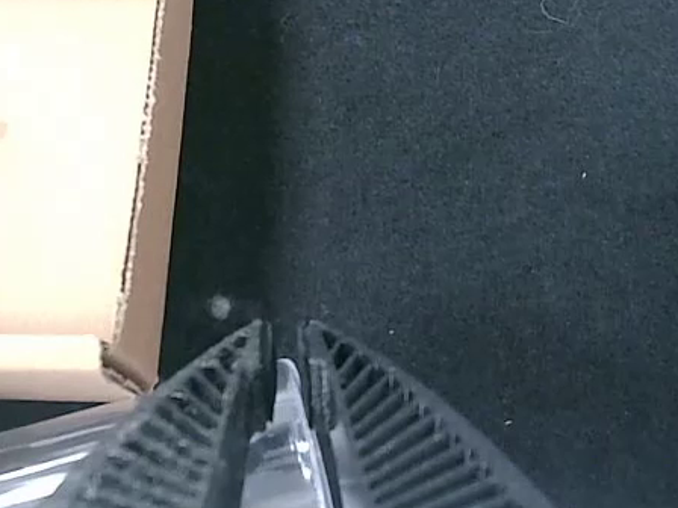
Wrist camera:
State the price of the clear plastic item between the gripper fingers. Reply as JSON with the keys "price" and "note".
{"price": null, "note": "The price can't be told from the photo."}

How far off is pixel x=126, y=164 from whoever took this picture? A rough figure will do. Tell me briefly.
8 in or so.

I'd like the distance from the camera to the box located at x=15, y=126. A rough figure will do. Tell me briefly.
Depth: 8 in.

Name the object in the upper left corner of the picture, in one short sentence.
It is an open cardboard box.

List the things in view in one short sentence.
In view are a cardboard box, a dark fabric-like surface, two ribbed gripper fingers and a clear, shiny plastic item.

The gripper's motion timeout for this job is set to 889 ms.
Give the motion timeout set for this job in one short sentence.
The motion timeout is 889 ms.

